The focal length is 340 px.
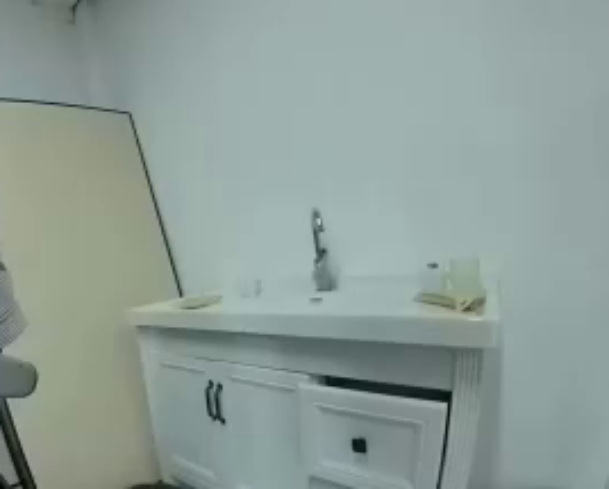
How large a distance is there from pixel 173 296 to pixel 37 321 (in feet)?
2.14

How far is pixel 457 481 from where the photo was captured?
22.68 inches

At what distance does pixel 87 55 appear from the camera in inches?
72.67

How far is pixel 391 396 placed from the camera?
23.64 inches

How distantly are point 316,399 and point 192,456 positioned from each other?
1.922 feet

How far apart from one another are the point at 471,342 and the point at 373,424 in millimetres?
229

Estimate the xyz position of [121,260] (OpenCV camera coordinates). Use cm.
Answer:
(-76.9, 4.5, 133.1)

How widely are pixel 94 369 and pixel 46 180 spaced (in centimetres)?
81.1

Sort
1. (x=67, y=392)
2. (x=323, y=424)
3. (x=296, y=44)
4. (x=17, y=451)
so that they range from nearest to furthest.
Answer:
(x=323, y=424), (x=17, y=451), (x=67, y=392), (x=296, y=44)

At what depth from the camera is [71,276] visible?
1.11 metres

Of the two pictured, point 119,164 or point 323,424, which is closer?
point 323,424

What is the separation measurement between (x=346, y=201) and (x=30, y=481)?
143.9 cm

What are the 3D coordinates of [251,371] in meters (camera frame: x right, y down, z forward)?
(-0.120, 0.308, 0.796)

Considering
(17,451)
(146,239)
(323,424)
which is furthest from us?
(146,239)

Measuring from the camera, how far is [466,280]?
2.920 feet

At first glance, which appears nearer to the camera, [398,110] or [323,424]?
[323,424]

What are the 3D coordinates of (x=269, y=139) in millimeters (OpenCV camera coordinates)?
(-116, -383, 1280)

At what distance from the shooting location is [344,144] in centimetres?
115.3

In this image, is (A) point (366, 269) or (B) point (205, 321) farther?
(A) point (366, 269)

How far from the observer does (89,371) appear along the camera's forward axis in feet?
3.43

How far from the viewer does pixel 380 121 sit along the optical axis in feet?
3.59

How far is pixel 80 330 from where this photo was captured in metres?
1.07

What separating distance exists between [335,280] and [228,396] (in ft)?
1.71
